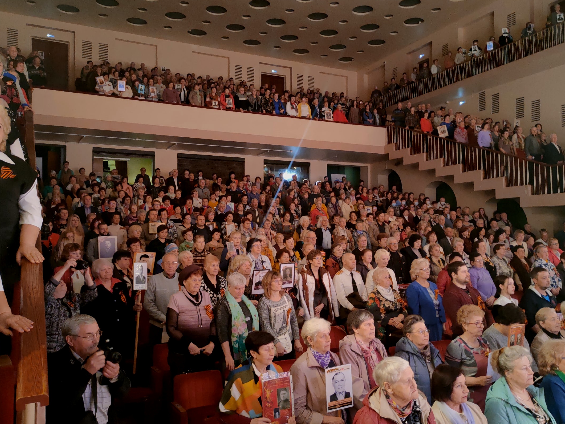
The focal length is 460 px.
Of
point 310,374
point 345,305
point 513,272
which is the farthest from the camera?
point 513,272

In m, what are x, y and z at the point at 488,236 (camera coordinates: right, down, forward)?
(4.08, 0.49, 9.05)

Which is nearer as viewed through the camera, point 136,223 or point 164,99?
point 136,223

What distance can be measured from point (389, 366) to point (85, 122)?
10.3 meters

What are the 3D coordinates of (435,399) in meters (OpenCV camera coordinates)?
(0.83, 1.03, 2.49)

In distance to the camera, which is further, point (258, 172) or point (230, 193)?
point (258, 172)

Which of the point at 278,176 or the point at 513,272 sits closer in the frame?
the point at 513,272

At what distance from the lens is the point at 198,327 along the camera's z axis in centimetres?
353

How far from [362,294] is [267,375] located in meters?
2.22

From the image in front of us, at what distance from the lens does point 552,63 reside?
11.3 m

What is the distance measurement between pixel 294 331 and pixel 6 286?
2194mm

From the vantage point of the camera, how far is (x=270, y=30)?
48.9 feet

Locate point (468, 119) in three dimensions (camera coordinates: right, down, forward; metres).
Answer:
(4.94, -2.46, 12.21)

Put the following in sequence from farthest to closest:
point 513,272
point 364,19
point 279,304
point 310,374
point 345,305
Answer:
1. point 364,19
2. point 513,272
3. point 345,305
4. point 279,304
5. point 310,374

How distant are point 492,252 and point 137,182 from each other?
24.5 feet

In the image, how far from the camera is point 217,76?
52.8 ft

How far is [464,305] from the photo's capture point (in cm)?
334

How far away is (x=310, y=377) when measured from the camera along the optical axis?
2.79 meters

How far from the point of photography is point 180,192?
10.2 meters

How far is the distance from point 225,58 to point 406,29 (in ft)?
20.1

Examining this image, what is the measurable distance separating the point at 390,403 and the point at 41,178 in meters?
10.3

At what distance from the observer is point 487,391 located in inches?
116

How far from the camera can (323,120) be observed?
13534mm
